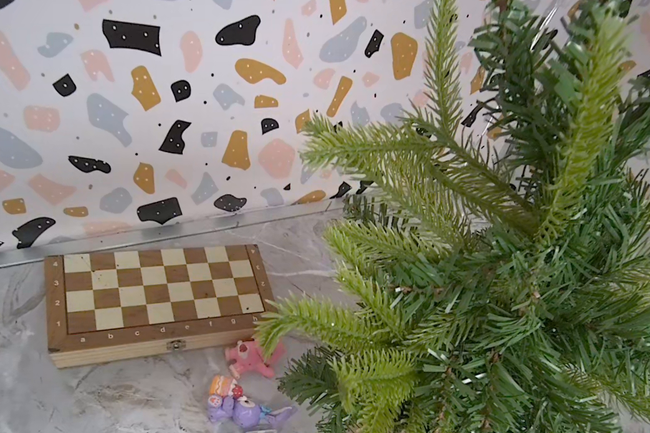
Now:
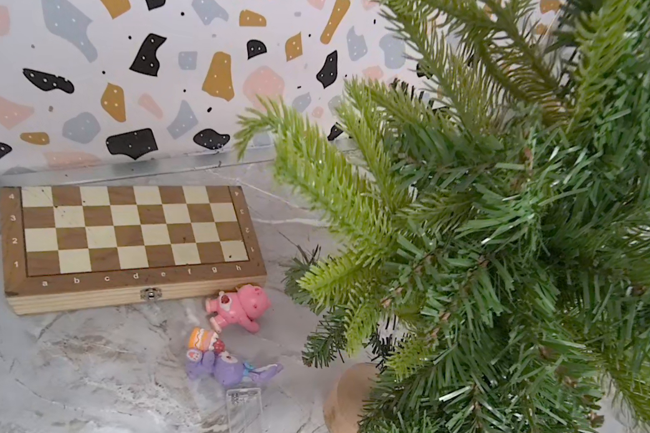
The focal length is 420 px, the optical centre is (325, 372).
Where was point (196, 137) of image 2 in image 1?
[216, 202]
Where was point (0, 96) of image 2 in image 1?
[48, 180]
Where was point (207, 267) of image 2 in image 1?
[227, 319]
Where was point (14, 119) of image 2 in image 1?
[58, 197]
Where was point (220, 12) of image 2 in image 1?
[238, 98]
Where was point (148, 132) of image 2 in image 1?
[173, 200]
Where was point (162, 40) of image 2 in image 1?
[187, 125]
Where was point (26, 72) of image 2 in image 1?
[71, 159]
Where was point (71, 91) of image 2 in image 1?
[108, 171]
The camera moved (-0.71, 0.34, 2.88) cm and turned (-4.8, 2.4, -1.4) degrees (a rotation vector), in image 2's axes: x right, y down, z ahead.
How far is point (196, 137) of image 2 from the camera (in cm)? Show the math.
Match in image 1: (216, 202)
Lens distortion: small, but non-square pixels can throw off triangulation
Depth by eye ~ 53.3 cm
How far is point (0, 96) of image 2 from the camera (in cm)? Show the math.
Match in image 1: (48, 180)
Lens distortion: small, but non-square pixels can throw off triangulation
Depth by eye ~ 39.6 cm
